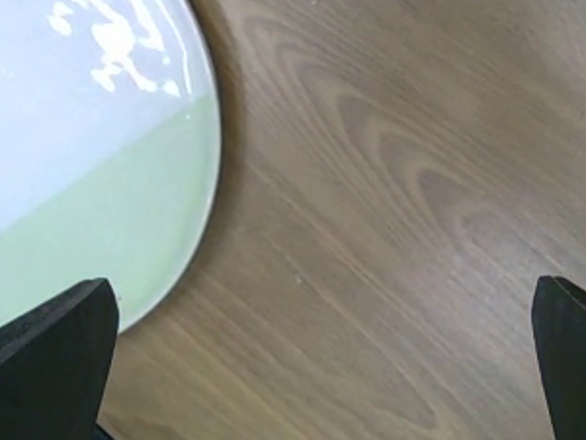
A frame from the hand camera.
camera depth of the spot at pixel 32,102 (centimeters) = 32.0
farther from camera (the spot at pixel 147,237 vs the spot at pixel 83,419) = spot at pixel 147,237
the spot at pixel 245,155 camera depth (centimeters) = 30.6
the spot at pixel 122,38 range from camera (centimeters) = 30.1
